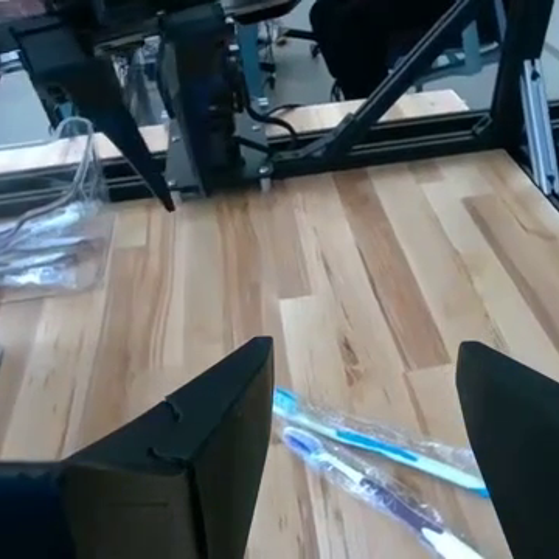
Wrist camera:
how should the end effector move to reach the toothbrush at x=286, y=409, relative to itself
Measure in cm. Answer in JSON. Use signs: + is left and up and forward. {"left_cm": 3.8, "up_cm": -16.3, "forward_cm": 22.8}
